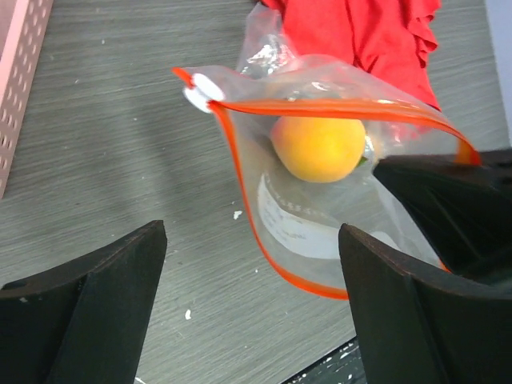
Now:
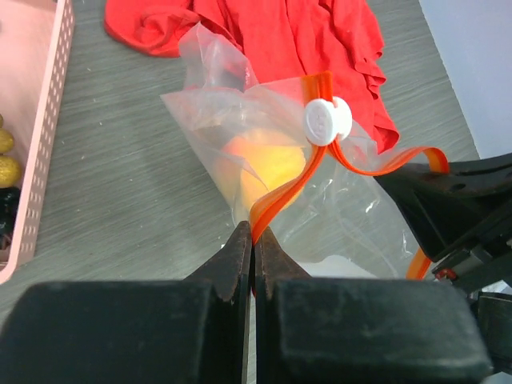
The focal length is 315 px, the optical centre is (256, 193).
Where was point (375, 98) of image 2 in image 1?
[422, 67]
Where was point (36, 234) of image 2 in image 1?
[8, 169]
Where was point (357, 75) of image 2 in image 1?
[407, 36]
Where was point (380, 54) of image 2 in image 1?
[431, 18]
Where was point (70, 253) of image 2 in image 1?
[50, 199]
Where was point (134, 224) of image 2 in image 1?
[134, 174]
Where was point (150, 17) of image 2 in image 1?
out of view
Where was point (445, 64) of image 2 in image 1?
[494, 42]
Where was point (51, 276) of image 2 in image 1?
[24, 225]
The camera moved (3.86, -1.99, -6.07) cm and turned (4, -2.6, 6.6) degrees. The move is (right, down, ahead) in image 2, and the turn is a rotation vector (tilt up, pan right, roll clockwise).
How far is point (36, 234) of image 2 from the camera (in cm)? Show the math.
Match in image 1: (8, 169)
Lens distortion: small
With the camera's turn undone = (8, 169) rotated by (-4, 2.6, -6.6) degrees = (30, 218)
Shift in y = 218 - 234 = -16 px
Pixels from centre = 218 - 193 = 25 px
Depth = (focal length * move down - pixels from centre * move ahead) / shift = (315 * (-1.99) - 25 * (-6.07)) / (-16) = (-626.85 - (-151.75)) / (-16) = -475.1 / (-16) = 29.7 cm
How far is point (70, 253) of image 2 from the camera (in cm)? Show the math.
Match in image 1: (50, 199)
Lens distortion: small
With the camera's turn undone = (50, 199) rotated by (-4, 2.6, -6.6) degrees = (72, 243)
Shift in y = 243 - 253 = -10 px
Pixels from centre = 243 - 193 = 50 px
Depth = (focal length * move down - pixels from centre * move ahead) / shift = (315 * (-1.99) - 50 * (-6.07)) / (-10) = (-626.85 - (-303.5)) / (-10) = -323.35 / (-10) = 32.3 cm
